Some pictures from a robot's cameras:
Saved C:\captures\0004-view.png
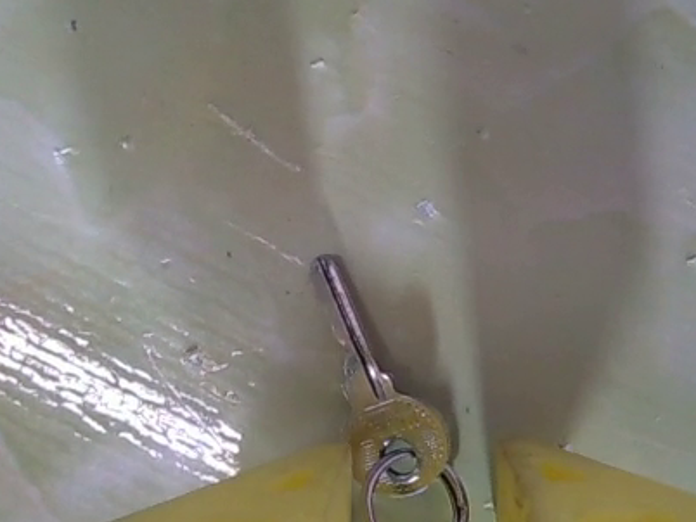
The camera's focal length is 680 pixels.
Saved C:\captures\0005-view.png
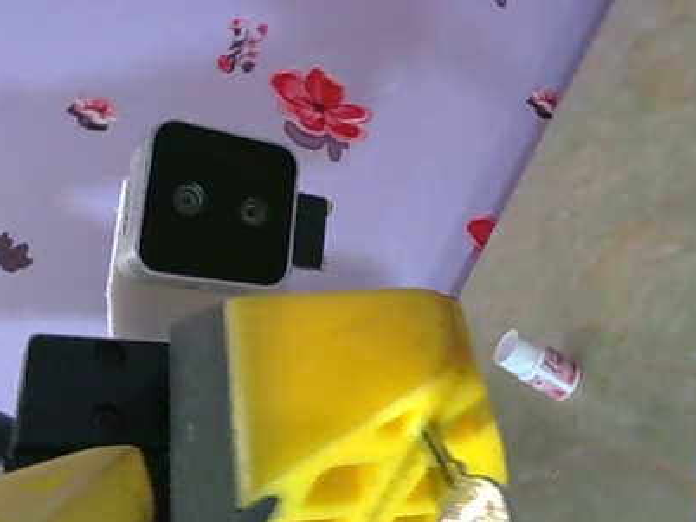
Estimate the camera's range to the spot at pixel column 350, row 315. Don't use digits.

Eleven centimetres

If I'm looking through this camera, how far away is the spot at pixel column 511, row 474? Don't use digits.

Forty-five centimetres

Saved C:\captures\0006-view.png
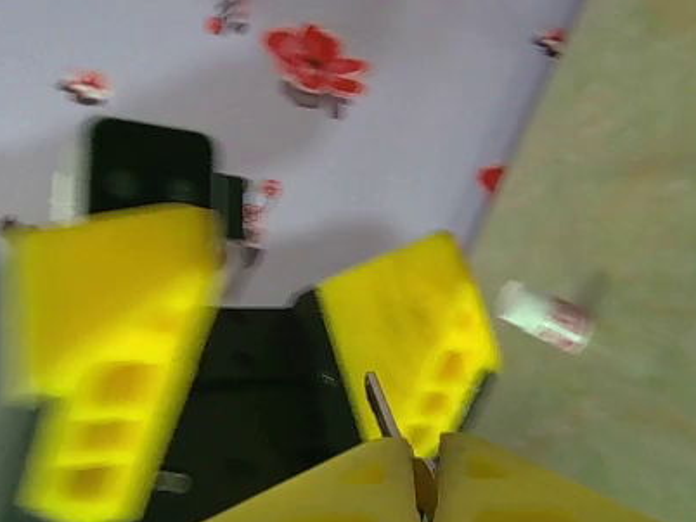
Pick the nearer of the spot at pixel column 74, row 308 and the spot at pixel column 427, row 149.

The spot at pixel column 74, row 308

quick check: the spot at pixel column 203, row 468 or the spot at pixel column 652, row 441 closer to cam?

The spot at pixel column 203, row 468

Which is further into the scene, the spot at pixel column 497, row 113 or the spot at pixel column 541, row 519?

The spot at pixel column 497, row 113

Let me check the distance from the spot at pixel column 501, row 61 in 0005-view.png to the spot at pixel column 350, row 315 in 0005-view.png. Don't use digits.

Seventy-four centimetres

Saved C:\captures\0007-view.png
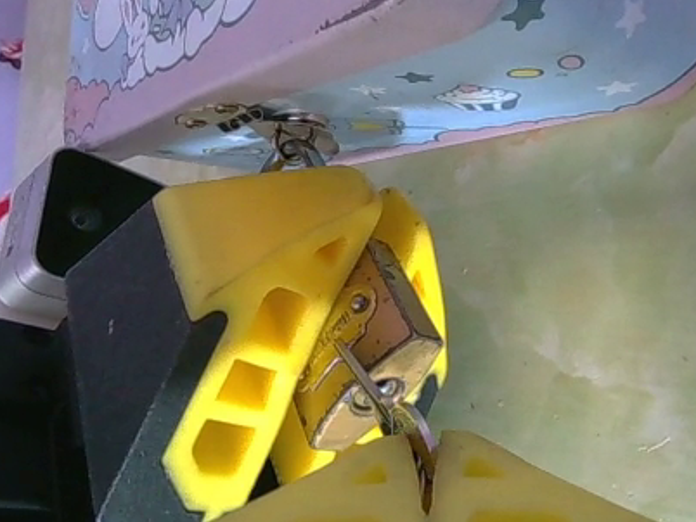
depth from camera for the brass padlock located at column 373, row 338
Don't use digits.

Eleven centimetres

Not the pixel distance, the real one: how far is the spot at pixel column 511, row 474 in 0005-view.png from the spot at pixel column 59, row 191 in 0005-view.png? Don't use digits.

Fifty-two centimetres

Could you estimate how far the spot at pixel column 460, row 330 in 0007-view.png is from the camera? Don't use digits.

Eighteen centimetres

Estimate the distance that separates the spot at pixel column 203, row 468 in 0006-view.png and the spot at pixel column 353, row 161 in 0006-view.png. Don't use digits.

Fifty-seven centimetres

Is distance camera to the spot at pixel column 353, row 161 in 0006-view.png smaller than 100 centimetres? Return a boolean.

True

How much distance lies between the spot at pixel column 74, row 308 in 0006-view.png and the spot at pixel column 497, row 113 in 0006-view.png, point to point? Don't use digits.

Sixty-eight centimetres

